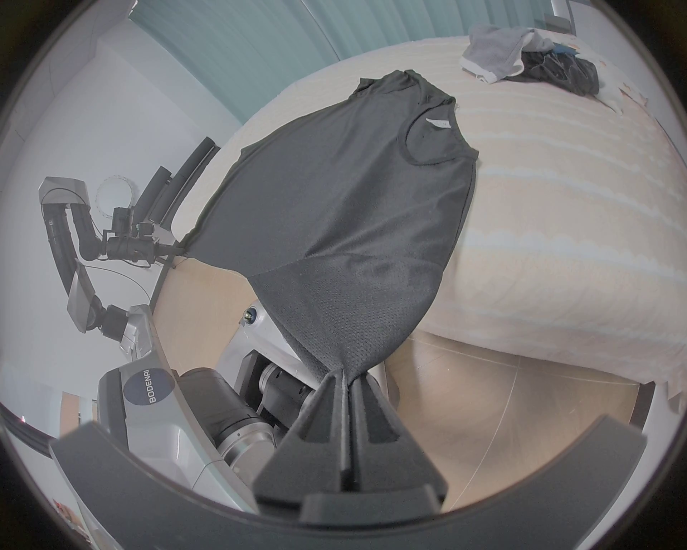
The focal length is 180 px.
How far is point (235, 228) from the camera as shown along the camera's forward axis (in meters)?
0.334

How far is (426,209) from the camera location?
0.154 meters

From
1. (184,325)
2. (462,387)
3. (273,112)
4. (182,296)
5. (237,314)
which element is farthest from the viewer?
(182,296)

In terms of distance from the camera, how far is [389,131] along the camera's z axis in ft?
0.741

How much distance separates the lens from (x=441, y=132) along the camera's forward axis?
7.23 inches

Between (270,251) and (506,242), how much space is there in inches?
11.03

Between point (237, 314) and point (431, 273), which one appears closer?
point (431, 273)

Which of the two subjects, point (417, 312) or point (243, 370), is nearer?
point (417, 312)

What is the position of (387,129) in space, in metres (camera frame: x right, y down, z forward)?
(0.067, -0.217, 0.230)

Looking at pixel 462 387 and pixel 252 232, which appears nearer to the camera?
pixel 252 232

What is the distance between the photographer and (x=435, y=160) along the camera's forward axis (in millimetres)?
172

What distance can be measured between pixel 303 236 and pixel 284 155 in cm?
25.2

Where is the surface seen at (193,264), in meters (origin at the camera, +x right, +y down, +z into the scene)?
(-1.421, -0.105, 1.465)

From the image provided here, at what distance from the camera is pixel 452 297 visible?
0.539 feet

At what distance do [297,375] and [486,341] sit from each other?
1.111 feet

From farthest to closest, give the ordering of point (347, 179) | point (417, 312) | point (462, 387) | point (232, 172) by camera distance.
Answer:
point (232, 172) → point (462, 387) → point (347, 179) → point (417, 312)

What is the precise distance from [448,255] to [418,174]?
3.94 inches

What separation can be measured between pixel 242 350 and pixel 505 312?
546 mm

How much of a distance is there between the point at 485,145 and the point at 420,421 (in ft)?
1.964

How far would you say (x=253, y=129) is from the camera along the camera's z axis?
0.674 metres

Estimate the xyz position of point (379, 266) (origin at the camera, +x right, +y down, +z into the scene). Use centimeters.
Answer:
(3.1, -0.8, 15.5)

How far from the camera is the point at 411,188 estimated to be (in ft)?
0.581

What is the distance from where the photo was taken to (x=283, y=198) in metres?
0.289
